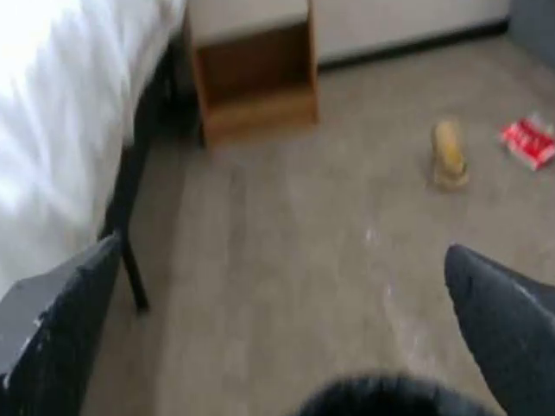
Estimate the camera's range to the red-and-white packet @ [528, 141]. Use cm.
112.8
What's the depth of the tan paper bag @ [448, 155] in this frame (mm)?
1078
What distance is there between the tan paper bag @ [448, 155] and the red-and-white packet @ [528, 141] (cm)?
24.9
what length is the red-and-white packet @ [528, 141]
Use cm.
14.7
